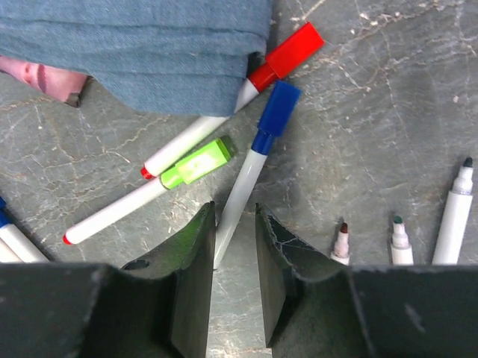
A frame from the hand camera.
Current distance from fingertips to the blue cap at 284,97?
~6.1 cm

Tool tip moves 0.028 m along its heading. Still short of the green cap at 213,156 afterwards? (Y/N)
N

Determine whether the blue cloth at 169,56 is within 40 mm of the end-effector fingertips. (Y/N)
N

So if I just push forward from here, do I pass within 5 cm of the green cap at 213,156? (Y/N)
Y

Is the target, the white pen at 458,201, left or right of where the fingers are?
Right

